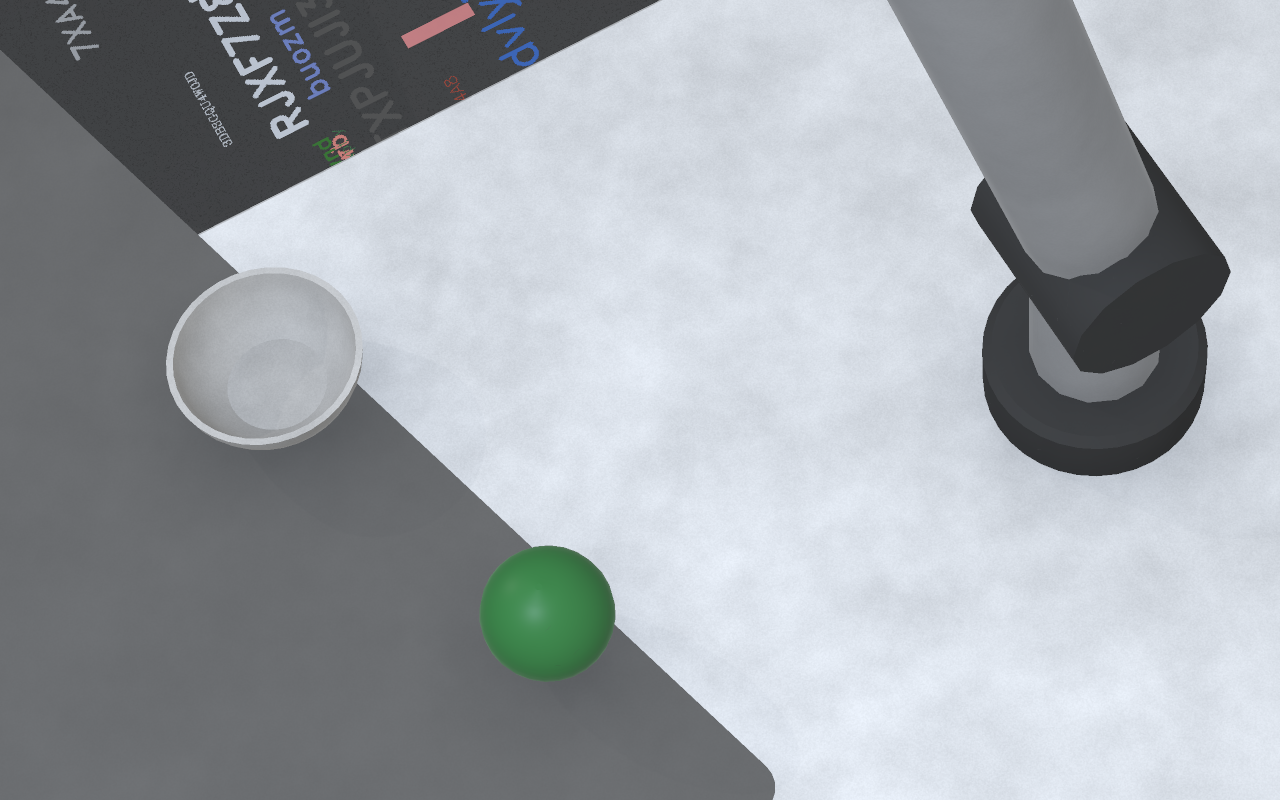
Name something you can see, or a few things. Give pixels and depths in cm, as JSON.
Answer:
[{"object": "bowl", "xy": [265, 358], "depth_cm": 147.9}]

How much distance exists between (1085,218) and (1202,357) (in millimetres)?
185

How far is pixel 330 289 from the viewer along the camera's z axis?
1.459 meters

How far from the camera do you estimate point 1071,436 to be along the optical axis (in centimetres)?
139.0

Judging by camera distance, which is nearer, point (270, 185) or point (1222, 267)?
point (1222, 267)

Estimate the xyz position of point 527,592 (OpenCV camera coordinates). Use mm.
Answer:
(-46, 79, 1359)

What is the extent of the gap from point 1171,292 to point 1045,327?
0.072 meters

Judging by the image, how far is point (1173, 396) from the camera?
1392 millimetres

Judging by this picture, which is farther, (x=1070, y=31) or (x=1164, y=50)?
(x=1164, y=50)

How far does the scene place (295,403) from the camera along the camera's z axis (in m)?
1.468

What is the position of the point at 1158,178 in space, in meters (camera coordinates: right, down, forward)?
(0.205, -0.088, 1.310)

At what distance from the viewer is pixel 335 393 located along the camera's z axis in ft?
4.800

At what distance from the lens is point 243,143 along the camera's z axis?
8.675 ft

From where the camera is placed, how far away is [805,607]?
1405 millimetres

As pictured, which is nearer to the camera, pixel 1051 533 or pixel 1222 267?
pixel 1222 267

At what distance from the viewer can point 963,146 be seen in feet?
4.908

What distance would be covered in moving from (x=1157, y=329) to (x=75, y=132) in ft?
1.737

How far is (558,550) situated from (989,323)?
0.211m
